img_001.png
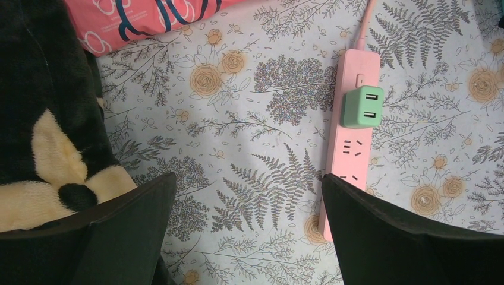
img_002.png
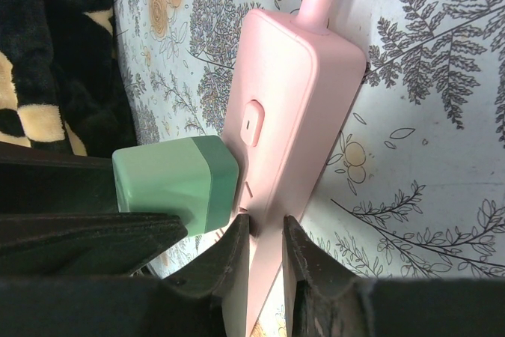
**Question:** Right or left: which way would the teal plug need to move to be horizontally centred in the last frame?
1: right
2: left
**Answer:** 1

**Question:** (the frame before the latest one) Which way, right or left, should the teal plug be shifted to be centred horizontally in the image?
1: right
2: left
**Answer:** 2

